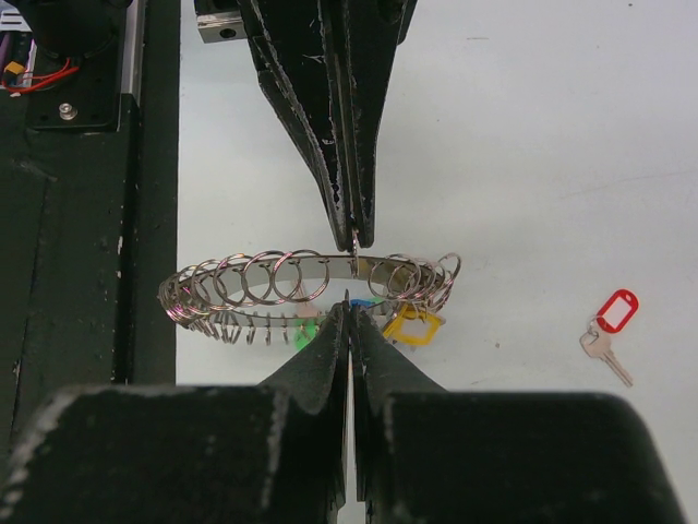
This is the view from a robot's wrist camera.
From this vantage point, how far off is the point at [577, 284]? Use cm. Answer in a sentence.
Looking through the camera, the point at [577, 284] is about 37.2 cm away.

Tell me the distance from the viewpoint to the point at [653, 103]. Use cm. Answer in a sentence.
The point at [653, 103] appears at a camera distance of 46.6 cm.

Q: distance between the point at [94, 212] and the point at [373, 253]? Use cm. Answer in a sentence.
The 3D distance between the point at [94, 212] and the point at [373, 253] comes to 22.8 cm.

What's the depth to the point at [149, 147]? Use cm. Answer in a sentence.
The point at [149, 147] sits 37.5 cm from the camera.

Work out how far the point at [165, 439] is from the camera's viewpoint. Use cm. Answer in a sentence.
The camera sees the point at [165, 439] at a depth of 3.2 cm.

